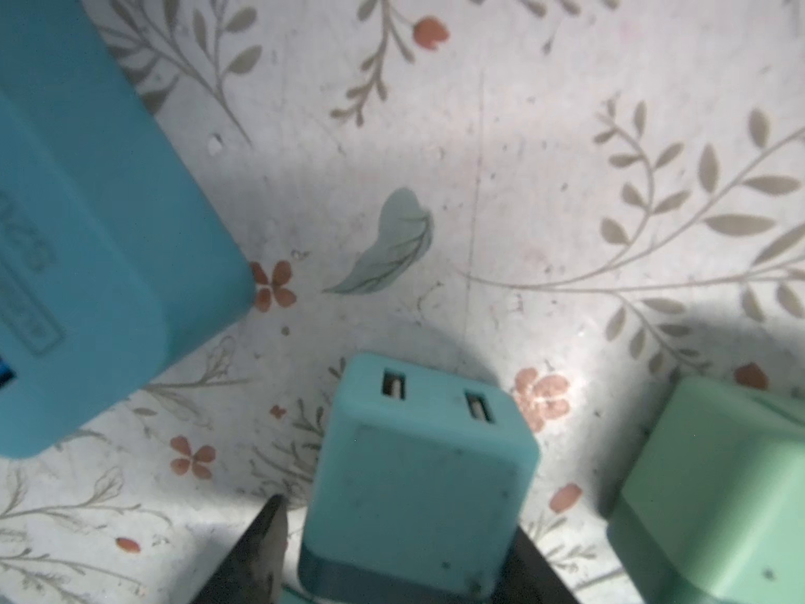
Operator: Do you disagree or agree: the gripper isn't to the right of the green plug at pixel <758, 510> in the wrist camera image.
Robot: agree
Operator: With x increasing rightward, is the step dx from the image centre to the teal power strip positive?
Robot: no
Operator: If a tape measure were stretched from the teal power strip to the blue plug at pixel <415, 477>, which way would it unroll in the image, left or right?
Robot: right
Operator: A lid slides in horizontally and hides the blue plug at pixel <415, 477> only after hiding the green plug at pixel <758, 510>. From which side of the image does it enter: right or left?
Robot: right
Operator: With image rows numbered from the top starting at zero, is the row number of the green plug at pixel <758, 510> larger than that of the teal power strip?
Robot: yes
